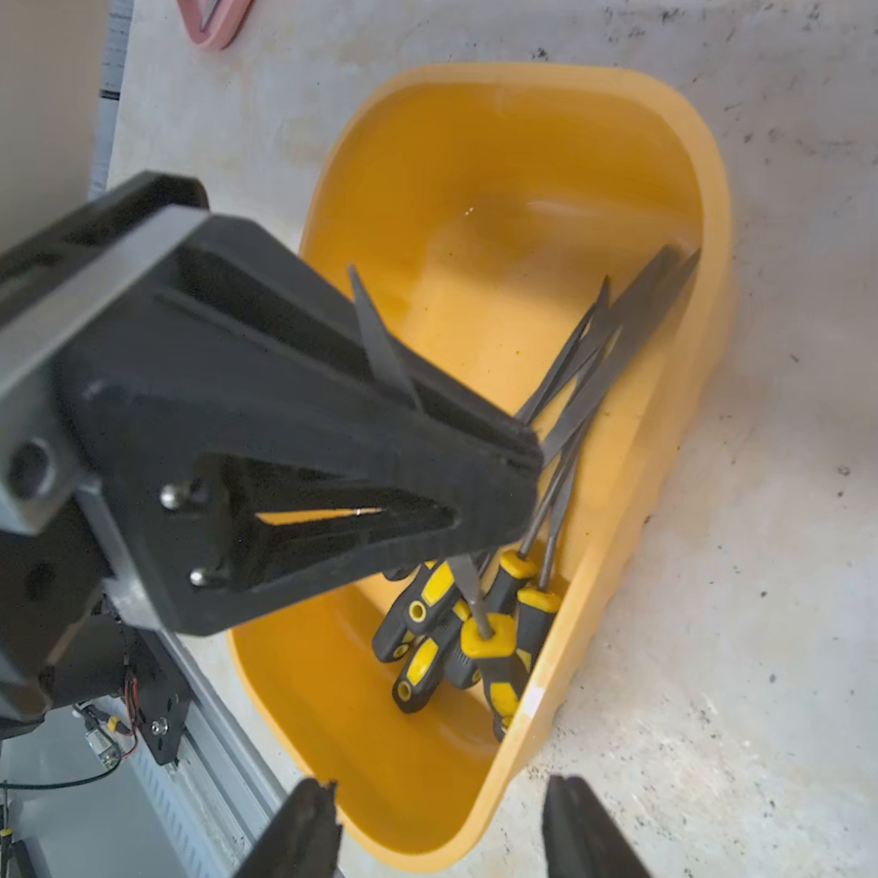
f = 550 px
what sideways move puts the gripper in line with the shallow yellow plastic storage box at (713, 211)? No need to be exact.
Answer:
Around 61 millimetres right.
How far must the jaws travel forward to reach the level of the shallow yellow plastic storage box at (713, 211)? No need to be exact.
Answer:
74 millimetres along the approach axis.
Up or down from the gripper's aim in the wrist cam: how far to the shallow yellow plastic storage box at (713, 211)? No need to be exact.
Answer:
Move 80 millimetres up.
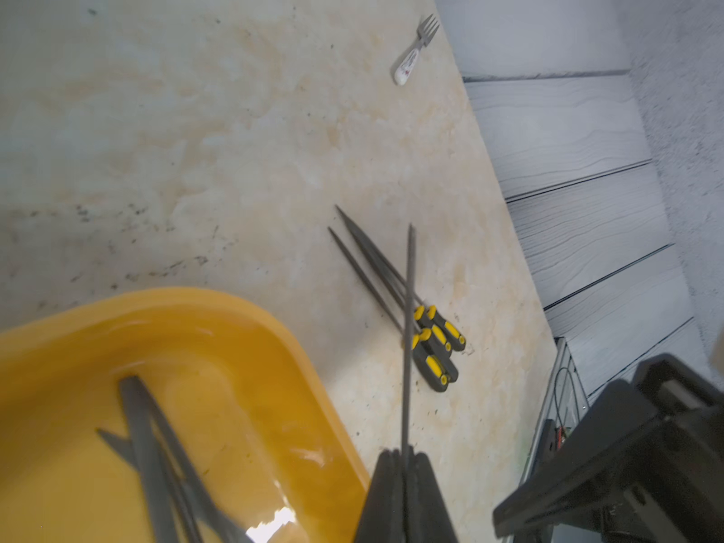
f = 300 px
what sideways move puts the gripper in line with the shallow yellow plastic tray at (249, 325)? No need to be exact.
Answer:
Around 58 millimetres left.
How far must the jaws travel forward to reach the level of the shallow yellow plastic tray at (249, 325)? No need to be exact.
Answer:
42 millimetres along the approach axis.
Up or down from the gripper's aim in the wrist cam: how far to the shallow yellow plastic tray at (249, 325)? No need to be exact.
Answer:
Move 16 millimetres up.
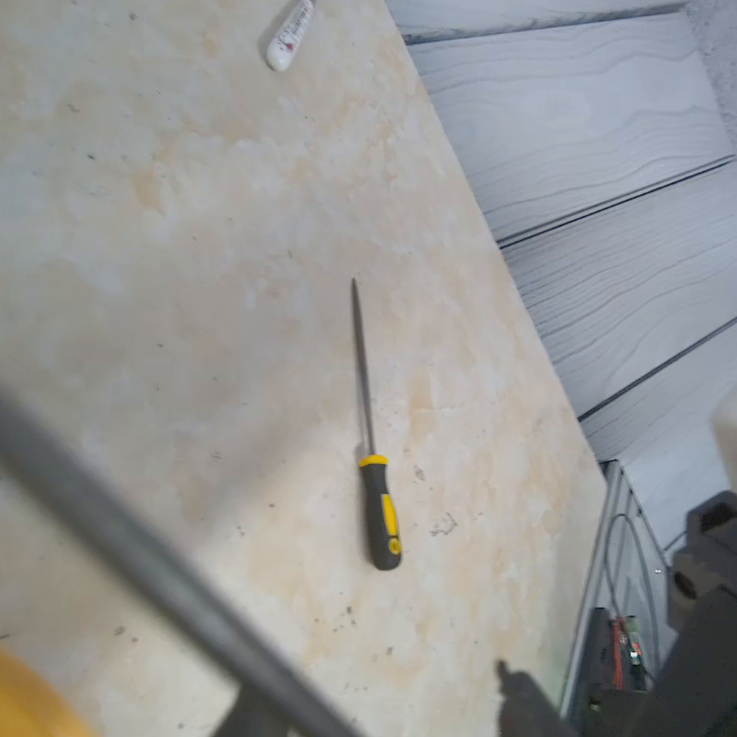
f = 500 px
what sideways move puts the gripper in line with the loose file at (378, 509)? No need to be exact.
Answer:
Around 6 millimetres right.
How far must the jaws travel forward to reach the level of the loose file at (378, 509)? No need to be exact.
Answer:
160 millimetres along the approach axis.
